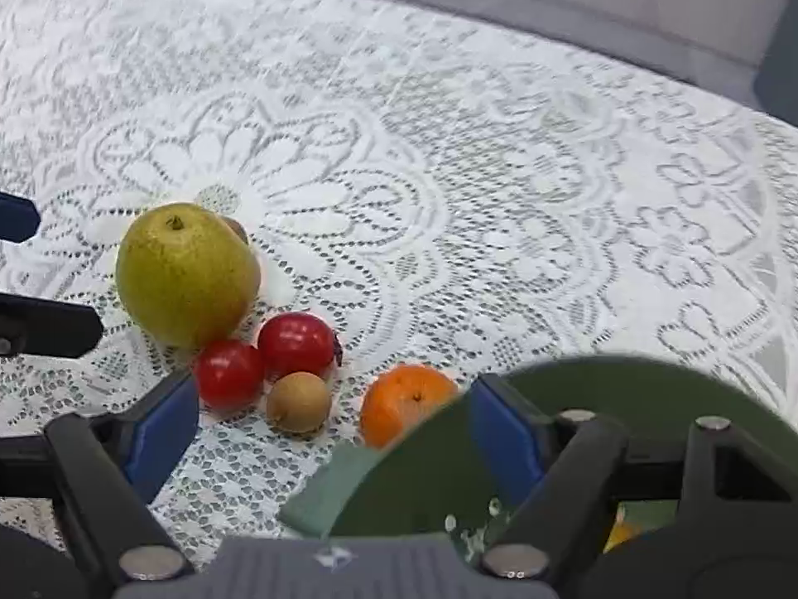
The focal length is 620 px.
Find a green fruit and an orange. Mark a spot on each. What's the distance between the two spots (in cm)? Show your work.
Green fruit: at (186, 278), depth ≈ 24.5 cm
Orange: at (407, 394), depth ≈ 23.7 cm
Offset across the image ≈ 9.9 cm
Depth offset = 24.5 - 23.7 = 0.8 cm
Distance = √(offset across the image² + depth offset²) = √(9.9² + 0.8²) = 9.9 cm
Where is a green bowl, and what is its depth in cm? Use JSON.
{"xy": [430, 480], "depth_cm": 19.3}
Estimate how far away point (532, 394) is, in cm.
19.5
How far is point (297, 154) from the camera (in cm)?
38.5
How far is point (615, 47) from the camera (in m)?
1.296
